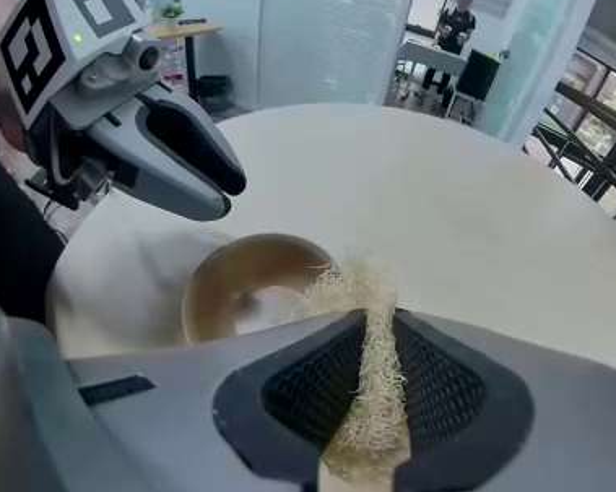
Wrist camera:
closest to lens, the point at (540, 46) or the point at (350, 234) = The point at (350, 234)
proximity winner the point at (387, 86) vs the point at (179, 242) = The point at (179, 242)
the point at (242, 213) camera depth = 30.2 cm
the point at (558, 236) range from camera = 26.7 cm
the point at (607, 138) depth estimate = 167.1 cm
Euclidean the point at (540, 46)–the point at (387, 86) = 96.8 cm
